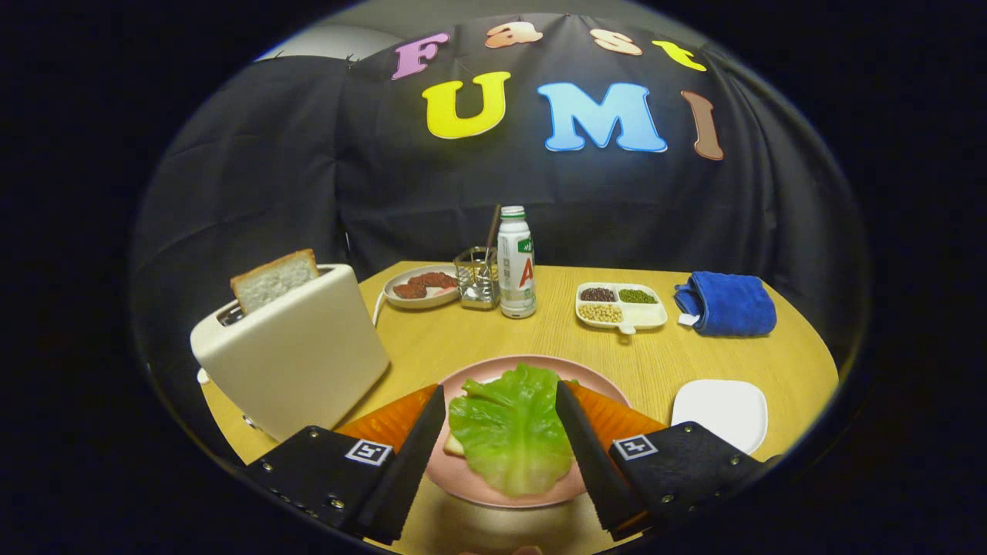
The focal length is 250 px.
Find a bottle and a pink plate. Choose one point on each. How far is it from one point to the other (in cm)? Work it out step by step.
Bottle: at (517, 262), depth ≈ 37.8 cm
Pink plate: at (493, 368), depth ≈ 27.8 cm
Gap in the image plane ≈ 15.4 cm
Depth gap = 37.8 - 27.8 = 10.0 cm
Total distance = sqrt(gap in the image plane^2 + depth gap^2) = sqrt(15.4^2 + 10.0^2) = 18.4 cm
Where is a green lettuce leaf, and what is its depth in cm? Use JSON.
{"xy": [509, 435], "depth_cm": 17.3}
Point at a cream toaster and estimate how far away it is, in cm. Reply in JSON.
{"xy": [301, 362], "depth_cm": 17.3}
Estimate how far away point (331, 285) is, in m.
0.221
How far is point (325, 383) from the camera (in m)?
0.198
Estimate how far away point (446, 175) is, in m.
0.727
